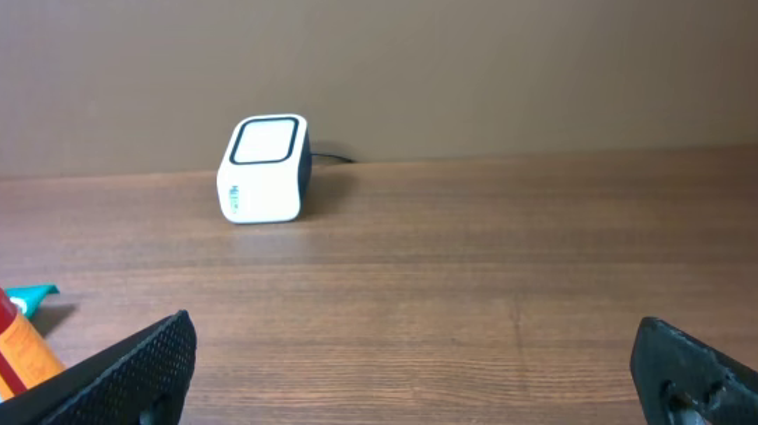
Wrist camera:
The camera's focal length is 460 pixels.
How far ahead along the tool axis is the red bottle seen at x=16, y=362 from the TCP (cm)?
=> 7.2 cm
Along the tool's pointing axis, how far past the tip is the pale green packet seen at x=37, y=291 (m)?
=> 0.230 m
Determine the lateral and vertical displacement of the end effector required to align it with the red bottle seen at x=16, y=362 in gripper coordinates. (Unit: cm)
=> left by 17.6 cm, down by 8.8 cm
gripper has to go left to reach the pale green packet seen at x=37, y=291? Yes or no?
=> yes
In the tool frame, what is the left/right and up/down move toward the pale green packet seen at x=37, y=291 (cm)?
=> left by 32.1 cm, down by 17.9 cm
